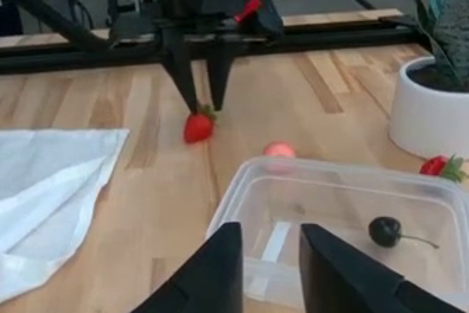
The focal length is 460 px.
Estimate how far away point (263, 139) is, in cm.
50.2
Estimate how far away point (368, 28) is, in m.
0.76
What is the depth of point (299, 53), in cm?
70.6
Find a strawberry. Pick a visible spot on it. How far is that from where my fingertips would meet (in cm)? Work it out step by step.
Where the fingertips would meet: pixel (282, 243), depth ≈ 10.9 cm
Strawberry: pixel (202, 120), depth ≈ 49.2 cm
Ahead = object depth - fingertip depth = 49.2 - 10.9 = 38.3 cm
Right of the fingertips ≈ -4.9 cm
Down from the fingertips ≈ -6.8 cm
Total distance = √(ahead² + right² + down²) = √(38.3² + (-4.9)² + (-6.8)²) = 39.2 cm
